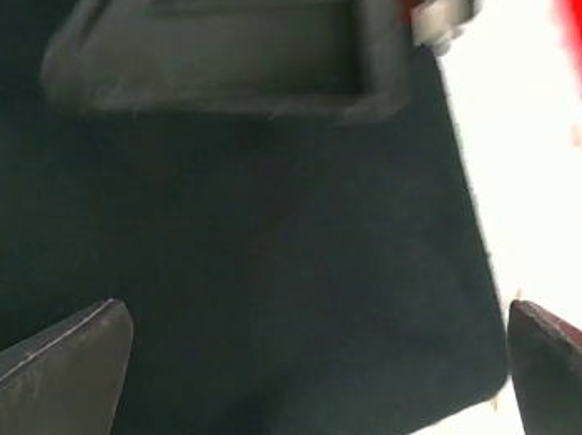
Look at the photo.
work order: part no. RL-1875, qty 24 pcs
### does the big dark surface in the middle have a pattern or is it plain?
plain, no pattern

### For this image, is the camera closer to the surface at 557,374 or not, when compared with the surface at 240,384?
Yes

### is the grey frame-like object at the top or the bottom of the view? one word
top

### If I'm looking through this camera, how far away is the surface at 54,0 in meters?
0.211 metres

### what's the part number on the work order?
RL-1875

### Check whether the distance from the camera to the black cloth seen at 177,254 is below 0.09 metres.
No

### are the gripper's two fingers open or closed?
the fingers are open, spread wide apart.

